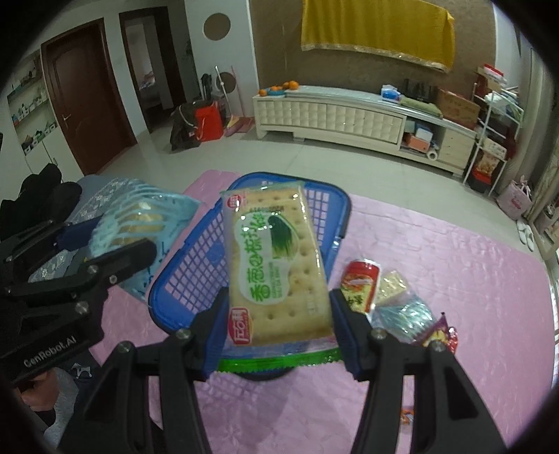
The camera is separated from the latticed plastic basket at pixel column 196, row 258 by 27.3 cm.
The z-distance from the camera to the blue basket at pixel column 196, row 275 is 27.8 cm.
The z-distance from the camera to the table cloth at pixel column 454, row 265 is 32.7 cm.
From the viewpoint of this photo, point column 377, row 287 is 29.3 cm away.
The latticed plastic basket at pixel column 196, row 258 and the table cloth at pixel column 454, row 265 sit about 47.4 cm from each other.
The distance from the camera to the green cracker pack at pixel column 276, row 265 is 12.3 cm.
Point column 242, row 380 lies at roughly 24.7 cm from the camera.
